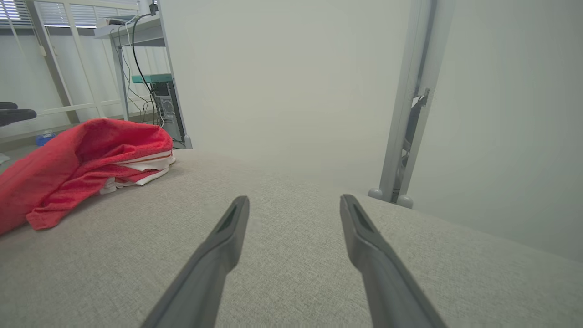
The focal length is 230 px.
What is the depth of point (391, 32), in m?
0.457
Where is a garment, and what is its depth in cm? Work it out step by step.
Pixel: (82, 160)
Opposite edges: (61, 133), (90, 196)
Apparent size = sqrt((90 - 61)^2 + (196 - 133)^2) = 69 px
Real size: about 9.2 cm
Distance = focal length * real size / apparent size = 230 * 9.2 / 69 = 30.7 cm
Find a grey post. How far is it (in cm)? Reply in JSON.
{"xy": [399, 114], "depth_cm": 51.4}
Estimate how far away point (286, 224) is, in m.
0.266
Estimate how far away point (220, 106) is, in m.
0.889
